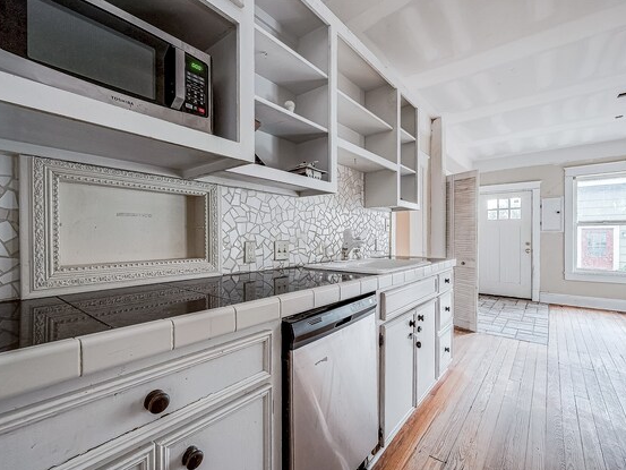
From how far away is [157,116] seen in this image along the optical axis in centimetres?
88

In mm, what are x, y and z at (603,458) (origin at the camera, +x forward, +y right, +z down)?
(1378, 1486, 1139)

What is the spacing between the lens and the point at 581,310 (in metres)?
4.22

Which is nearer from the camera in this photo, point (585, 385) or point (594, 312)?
point (585, 385)

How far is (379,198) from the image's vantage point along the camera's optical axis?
7.53 ft

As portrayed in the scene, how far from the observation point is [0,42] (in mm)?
664

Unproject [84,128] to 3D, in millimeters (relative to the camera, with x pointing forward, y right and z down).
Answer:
(812, -600, -280)

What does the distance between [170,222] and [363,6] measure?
1.72 m

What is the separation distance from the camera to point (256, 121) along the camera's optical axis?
1.32 m

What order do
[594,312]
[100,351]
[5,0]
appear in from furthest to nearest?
[594,312] > [5,0] > [100,351]

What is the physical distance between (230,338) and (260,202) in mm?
905

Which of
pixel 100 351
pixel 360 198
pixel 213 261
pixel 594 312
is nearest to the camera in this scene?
pixel 100 351

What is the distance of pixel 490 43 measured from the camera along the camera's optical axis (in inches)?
82.2

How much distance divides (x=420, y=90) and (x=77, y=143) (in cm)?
285

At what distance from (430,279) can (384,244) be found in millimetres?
793

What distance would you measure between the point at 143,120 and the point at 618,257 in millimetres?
6230

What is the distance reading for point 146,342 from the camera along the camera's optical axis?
62 centimetres

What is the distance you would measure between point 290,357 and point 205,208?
30.1 inches

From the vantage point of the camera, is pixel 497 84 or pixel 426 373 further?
pixel 497 84

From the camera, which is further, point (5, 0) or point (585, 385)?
point (585, 385)

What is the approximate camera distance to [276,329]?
916 mm

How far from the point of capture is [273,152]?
1.66 m

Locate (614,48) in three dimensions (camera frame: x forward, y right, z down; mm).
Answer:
(2072, 2289, -1418)
